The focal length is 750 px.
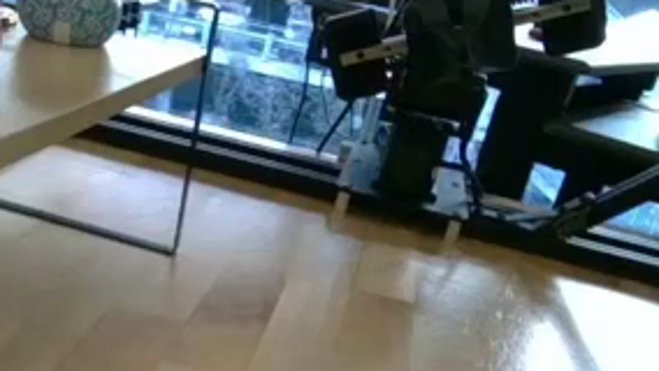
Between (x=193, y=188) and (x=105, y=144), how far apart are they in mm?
127

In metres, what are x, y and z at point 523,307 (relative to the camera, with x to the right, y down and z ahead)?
(0.147, 0.096, 0.605)

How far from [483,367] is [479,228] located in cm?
26.1

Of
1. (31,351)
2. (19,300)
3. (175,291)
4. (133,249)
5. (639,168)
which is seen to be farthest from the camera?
(639,168)

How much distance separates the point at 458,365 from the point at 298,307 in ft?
0.358

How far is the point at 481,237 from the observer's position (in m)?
0.741

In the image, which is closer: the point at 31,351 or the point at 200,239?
the point at 31,351

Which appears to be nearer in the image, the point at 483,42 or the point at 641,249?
the point at 483,42

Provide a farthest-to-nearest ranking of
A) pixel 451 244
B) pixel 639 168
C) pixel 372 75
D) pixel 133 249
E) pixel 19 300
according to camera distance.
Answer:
pixel 639 168
pixel 451 244
pixel 372 75
pixel 133 249
pixel 19 300

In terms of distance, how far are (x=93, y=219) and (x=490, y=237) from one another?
14.77 inches

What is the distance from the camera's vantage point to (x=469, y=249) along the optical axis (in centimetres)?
70.8

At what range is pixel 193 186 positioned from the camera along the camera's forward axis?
2.275 feet

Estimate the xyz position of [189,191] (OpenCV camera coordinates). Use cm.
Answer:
(-12.8, 0.5, 67.4)

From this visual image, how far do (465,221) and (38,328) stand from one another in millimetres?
442

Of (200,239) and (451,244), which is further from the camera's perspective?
(451,244)

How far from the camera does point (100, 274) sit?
478 mm

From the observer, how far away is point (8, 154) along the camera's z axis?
250 millimetres

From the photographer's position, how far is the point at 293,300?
0.516m

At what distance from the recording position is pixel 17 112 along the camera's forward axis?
273 millimetres

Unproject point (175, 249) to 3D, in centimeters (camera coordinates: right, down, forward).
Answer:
(-11.4, 4.7, 54.5)

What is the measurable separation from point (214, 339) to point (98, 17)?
198 mm

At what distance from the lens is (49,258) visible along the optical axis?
1.580 ft

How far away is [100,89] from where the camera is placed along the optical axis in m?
0.338
